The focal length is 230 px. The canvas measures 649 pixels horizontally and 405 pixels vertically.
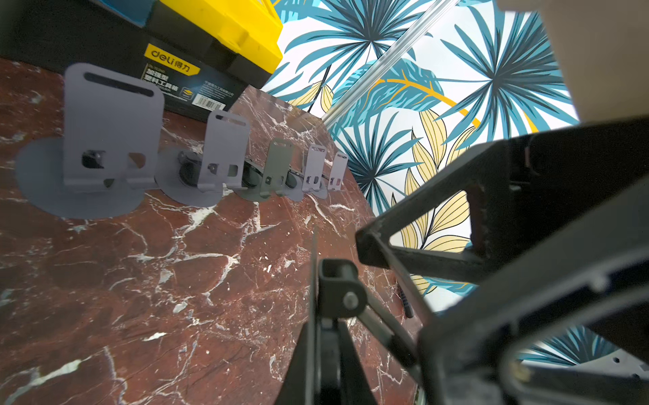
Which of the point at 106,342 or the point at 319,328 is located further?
the point at 106,342

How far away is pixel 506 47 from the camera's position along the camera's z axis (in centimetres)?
59.2

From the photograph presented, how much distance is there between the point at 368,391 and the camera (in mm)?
62

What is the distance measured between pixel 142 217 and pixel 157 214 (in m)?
0.01

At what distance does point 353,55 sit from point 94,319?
2.459ft

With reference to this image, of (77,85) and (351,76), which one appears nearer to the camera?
(77,85)

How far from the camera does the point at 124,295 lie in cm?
19.1

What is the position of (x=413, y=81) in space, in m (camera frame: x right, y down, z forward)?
(0.283, -0.355, 0.714)

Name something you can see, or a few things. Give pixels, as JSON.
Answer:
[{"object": "thin plate", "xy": [314, 280]}]

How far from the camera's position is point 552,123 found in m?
0.55

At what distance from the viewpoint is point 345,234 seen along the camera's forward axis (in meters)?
0.53

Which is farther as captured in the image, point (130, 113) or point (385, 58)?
point (385, 58)

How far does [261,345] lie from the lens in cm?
25.7

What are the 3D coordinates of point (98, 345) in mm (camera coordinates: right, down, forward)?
(-166, 99, 167)

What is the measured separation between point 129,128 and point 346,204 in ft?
1.64

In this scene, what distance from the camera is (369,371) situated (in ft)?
1.20

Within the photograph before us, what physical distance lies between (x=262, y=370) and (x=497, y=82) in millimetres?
792

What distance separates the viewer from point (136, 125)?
18.6 centimetres
